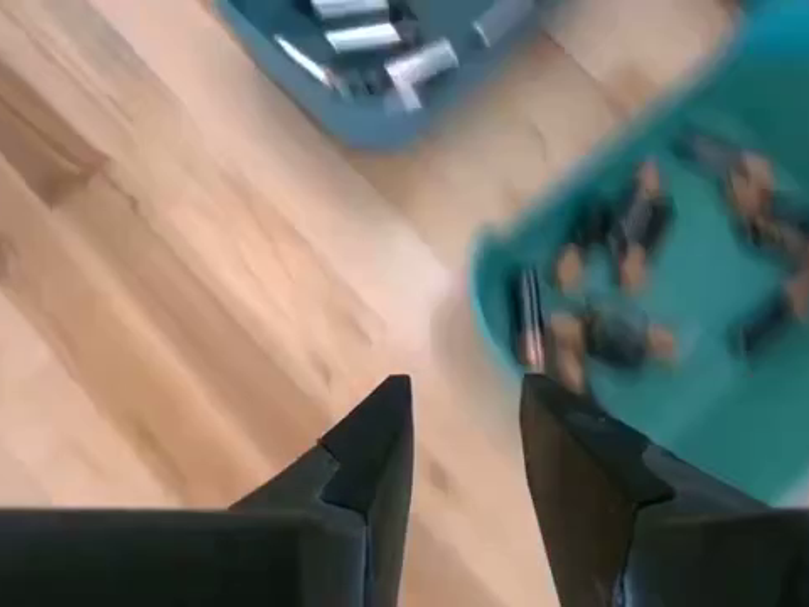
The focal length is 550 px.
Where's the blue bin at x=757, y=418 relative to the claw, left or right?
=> right
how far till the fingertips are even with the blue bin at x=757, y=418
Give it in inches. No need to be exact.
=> 5 inches
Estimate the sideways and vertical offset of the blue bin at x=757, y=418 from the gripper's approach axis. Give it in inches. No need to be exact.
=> 6 inches right; 3 inches down
